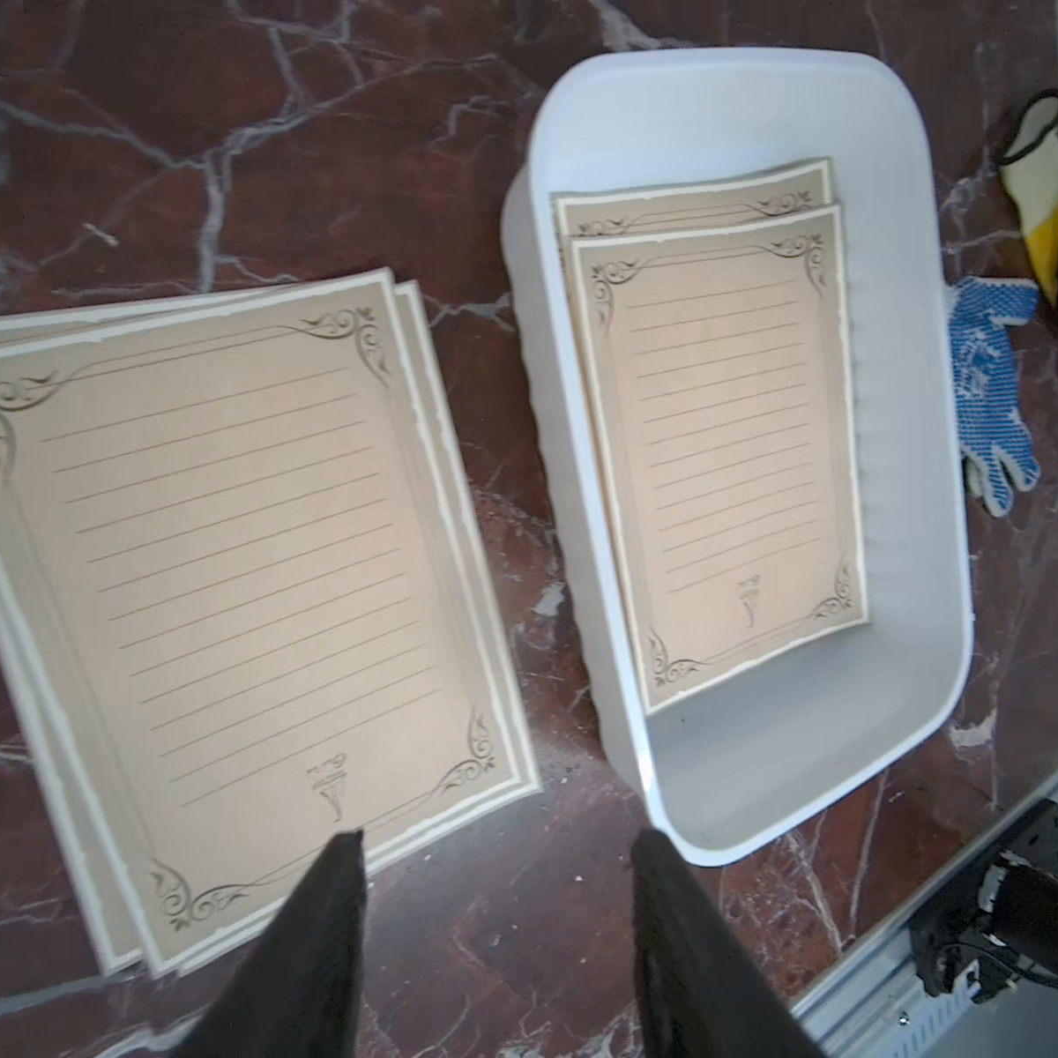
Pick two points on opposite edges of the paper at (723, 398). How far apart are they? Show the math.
True span ≈ 25.2 cm
Edge pixels: (702, 232), (757, 661)
Span in pixels = sqrt((757 - 702)^2 + (661 - 232)^2) = 433 px
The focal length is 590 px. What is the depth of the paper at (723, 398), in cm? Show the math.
Distance from the camera = focal length * true span / span in pixels = 590 * 25.2 / 433 = 34.3 cm
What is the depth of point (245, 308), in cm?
25.9
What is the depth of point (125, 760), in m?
0.252
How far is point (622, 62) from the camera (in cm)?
24.7
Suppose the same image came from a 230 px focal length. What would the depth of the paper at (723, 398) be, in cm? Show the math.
Distance from the camera = focal length * true span / span in pixels = 230 * 25.2 / 433 = 13.4 cm
